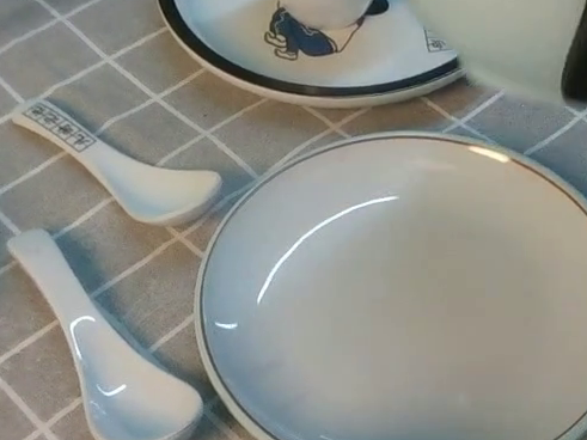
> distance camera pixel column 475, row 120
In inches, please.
about 20.9 in
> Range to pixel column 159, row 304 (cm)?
about 47.3 cm
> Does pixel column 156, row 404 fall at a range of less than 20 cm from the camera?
nope
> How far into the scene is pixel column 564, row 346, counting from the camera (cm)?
about 43.4 cm
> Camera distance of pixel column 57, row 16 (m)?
about 0.595 m
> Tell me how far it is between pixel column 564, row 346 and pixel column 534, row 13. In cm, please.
about 17.3 cm
